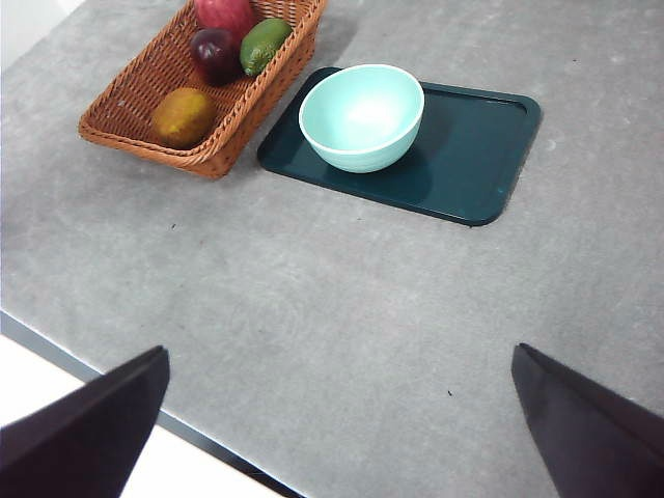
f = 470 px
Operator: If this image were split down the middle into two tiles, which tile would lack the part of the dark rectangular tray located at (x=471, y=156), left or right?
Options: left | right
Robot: left
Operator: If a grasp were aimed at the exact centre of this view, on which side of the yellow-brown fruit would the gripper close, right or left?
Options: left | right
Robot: right
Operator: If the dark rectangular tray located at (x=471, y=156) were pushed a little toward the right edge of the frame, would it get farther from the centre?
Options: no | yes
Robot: yes
